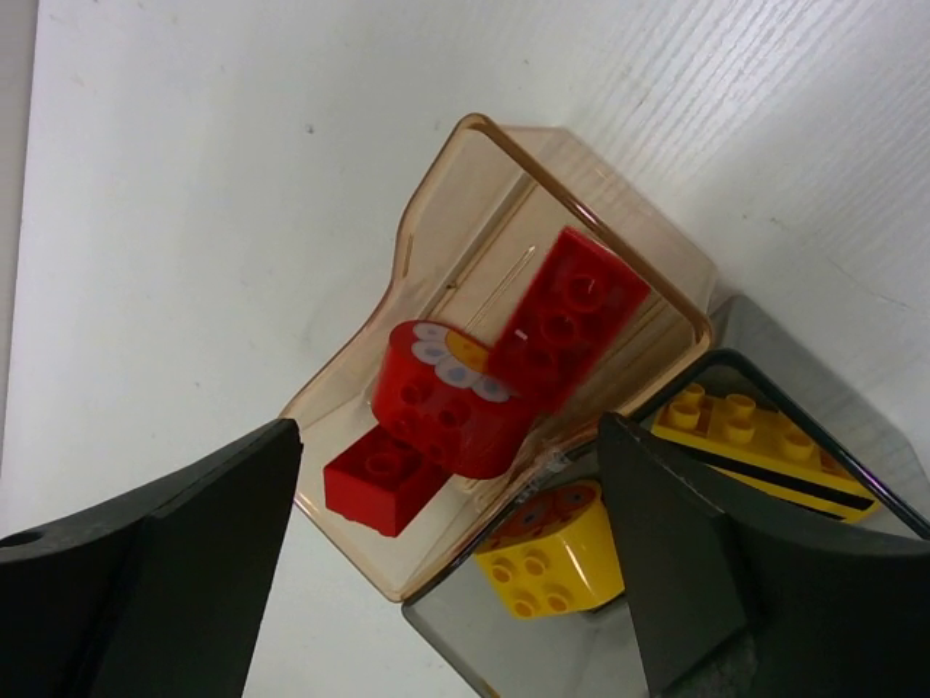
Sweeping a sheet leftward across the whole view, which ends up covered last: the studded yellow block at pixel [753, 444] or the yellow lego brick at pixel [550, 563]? The yellow lego brick.
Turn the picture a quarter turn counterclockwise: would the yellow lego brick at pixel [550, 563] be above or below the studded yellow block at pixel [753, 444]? Below.
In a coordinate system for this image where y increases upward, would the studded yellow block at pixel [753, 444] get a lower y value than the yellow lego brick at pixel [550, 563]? No.
